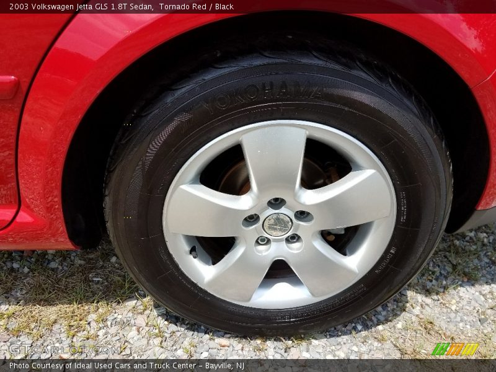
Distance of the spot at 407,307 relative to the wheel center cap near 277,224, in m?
0.41
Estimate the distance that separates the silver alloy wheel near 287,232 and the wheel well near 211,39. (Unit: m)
0.38
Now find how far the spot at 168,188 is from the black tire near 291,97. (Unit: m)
0.27
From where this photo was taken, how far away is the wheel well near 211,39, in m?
1.17
